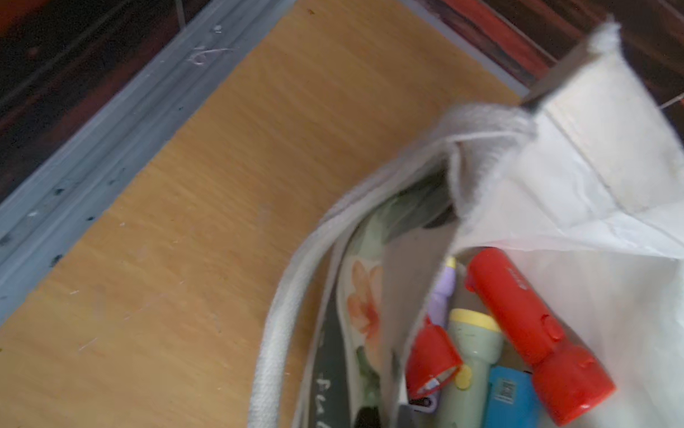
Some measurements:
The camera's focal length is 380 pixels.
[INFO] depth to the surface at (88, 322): 288 mm
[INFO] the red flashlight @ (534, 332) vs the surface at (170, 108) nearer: The red flashlight @ (534, 332)
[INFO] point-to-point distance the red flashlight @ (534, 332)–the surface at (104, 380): 300 mm
